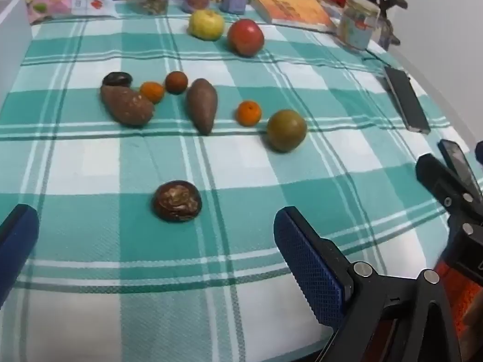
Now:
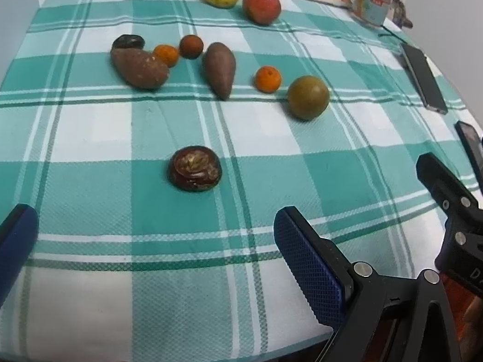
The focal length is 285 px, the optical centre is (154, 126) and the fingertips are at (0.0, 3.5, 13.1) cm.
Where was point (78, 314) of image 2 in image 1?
[71, 331]
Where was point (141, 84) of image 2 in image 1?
[129, 121]
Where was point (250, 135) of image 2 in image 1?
[230, 167]
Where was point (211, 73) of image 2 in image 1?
[194, 109]
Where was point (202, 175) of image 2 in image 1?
[183, 207]
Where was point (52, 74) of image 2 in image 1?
[45, 109]
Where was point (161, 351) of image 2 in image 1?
out of view
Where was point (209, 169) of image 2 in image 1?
[190, 202]
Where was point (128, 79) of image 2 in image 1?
[117, 115]
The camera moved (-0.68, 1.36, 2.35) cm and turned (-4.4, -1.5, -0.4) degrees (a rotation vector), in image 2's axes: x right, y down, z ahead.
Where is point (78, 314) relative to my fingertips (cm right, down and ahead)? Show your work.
In image 1: (71, 331)
Lens distortion: too large to triangulate
Depth ≈ 16.3 cm
Right of the camera ≈ -5.3 cm
Down from the camera ≈ 13.2 cm
From the fingertips = (right, down, depth) − fingertips = (-5.3, 13.2, 16.3) − (0.0, 3.5, 13.1) = (-5.3, 9.7, 3.2) cm
Between the fingers? no
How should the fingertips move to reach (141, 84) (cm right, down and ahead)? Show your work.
In image 1: (129, 121)
Lens distortion: small
With the camera's turn undone = (129, 121) rotated by (4.4, 1.5, 0.4) degrees = (137, 99)
Shift in y = 99 − 84 = 15 px
Pixels from centre = 99 − 126 = -27 px
Depth = (focal length × move down − pixels from centre × move ahead) ÷ shift = (285 × 1.36 − (-27) × 2.35) ÷ 15 = (387.6 − (-63.45)) ÷ 15 = 451.05 ÷ 15 = 30.1 cm
Right of the camera = (x − centre x) × depth ÷ focal length = (141 − 154) × 30.1 ÷ 285 = -1.4 cm
Down from the camera = (y − centre y) × depth ÷ focal length = (84 − 126) × 30.1 ÷ 285 = -4.4 cm
From the fingertips = (right, down, depth) − fingertips = (-1.4, -4.4, 30.1) − (0.0, 3.5, 13.1) = (-1.4, -7.9, 17.0) cm
Between the fingers? no
